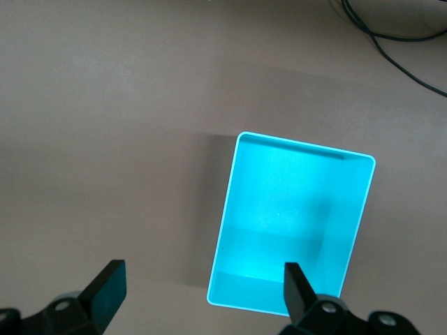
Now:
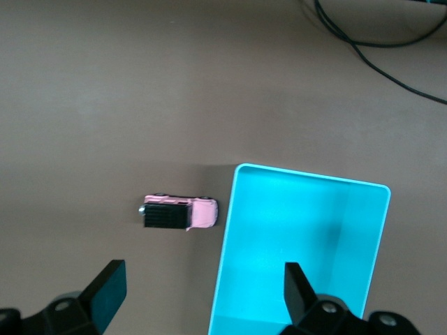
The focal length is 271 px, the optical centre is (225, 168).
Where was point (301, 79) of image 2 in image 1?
[320, 64]
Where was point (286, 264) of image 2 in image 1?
on the gripper
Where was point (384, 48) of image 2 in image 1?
[400, 41]
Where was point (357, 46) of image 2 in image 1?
[375, 37]
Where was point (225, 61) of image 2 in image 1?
[254, 41]
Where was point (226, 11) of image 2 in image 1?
out of view
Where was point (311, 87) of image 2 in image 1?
[329, 72]
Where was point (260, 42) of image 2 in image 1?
[287, 26]
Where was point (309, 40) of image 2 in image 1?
[331, 28]
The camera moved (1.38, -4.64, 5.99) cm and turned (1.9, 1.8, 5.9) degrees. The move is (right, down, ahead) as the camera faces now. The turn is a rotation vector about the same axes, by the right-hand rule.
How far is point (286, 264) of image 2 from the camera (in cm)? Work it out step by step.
Same point in image 1: it moves with the camera, so can't triangulate
Estimated depth ≈ 14.1 cm
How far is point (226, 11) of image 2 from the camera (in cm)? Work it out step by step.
Same point in image 1: out of view, so can't triangulate
Estimated depth ≈ 46.4 cm
